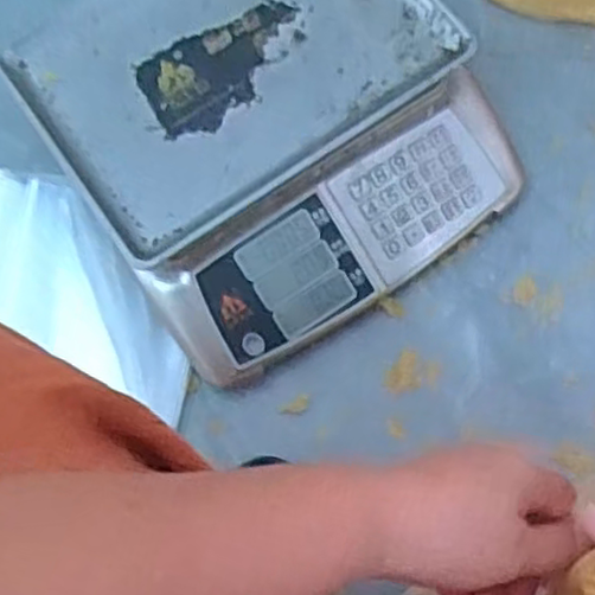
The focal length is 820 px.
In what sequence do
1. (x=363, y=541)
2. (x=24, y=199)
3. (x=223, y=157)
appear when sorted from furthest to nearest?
(x=24, y=199), (x=223, y=157), (x=363, y=541)

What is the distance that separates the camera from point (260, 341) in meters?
0.71

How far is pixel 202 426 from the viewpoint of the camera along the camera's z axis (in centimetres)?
73.0

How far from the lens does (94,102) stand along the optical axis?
73.1 cm

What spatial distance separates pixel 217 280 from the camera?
27.51 inches

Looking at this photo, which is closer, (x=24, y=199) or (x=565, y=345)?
(x=565, y=345)

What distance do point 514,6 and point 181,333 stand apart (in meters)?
0.46

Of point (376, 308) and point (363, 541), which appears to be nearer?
point (363, 541)

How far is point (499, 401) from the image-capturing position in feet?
2.32

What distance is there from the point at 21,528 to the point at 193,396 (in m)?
0.50

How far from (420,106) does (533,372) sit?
0.823ft

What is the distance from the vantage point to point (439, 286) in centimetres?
74.1

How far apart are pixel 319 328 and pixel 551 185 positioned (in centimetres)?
26.0

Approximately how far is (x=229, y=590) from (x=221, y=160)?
48.6 centimetres

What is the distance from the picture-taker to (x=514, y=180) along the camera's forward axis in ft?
2.44

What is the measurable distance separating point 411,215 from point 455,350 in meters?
0.12

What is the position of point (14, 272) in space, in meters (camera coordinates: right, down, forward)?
(-0.246, -0.020, 0.761)

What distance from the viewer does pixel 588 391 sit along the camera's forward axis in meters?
0.70

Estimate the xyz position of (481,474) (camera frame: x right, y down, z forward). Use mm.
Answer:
(74, 71, 320)

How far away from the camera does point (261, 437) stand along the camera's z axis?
72.1 centimetres

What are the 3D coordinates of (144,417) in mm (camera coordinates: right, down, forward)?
(-68, 54, 373)

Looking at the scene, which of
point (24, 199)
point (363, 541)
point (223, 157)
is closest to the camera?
point (363, 541)
